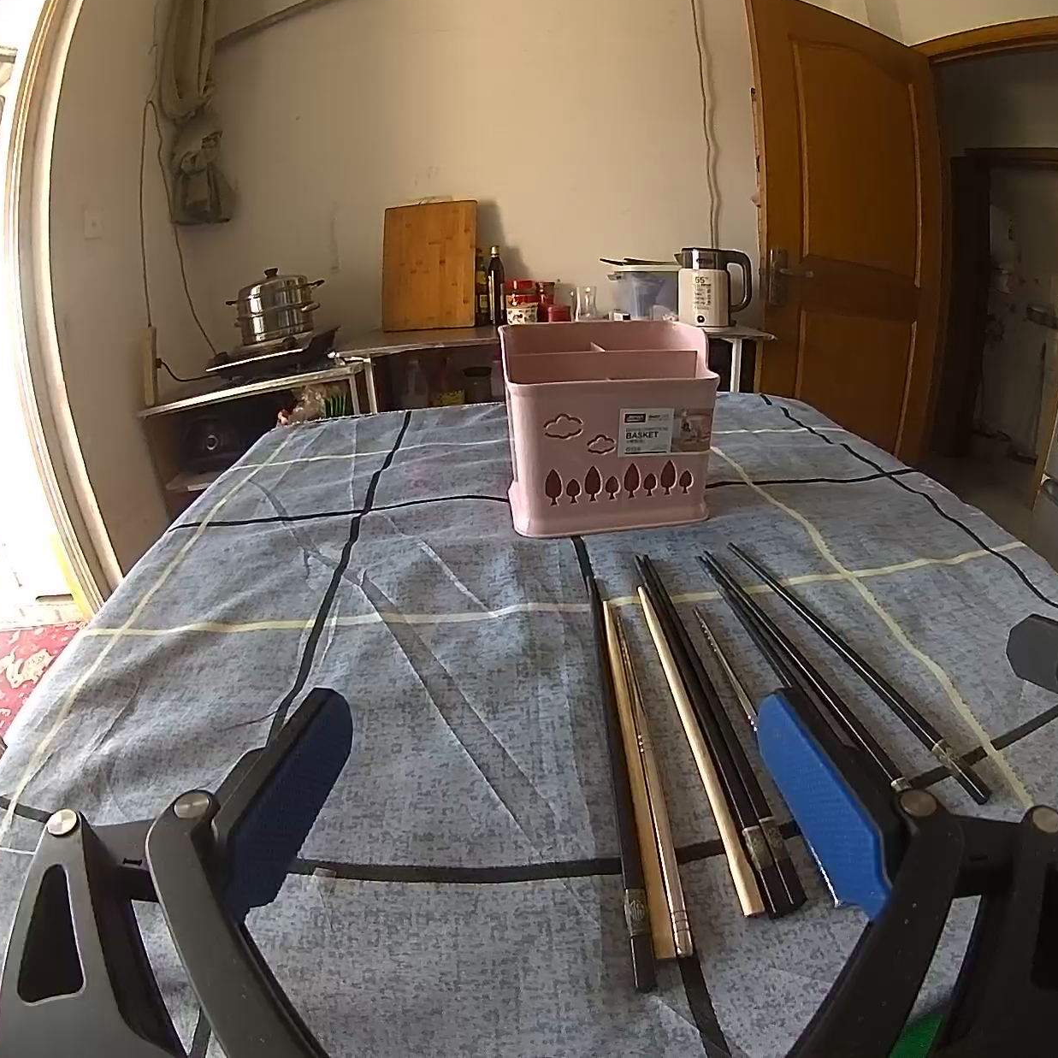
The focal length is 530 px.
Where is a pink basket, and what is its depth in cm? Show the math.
Pixel: (607, 407)
Endpoints: (509, 432), (712, 420)
Size in the image = sqrt((712 - 509)^2 + (432 - 420)^2) = 203 px
Physical size ≈ 14.3 cm
Depth = focal length * physical size / size in the image = 530 * 14.3 / 203 = 37.3 cm
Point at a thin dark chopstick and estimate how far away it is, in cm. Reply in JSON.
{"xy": [907, 712], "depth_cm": 20.5}
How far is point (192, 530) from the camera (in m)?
0.395
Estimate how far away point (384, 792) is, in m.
0.188
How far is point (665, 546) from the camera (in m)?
0.354
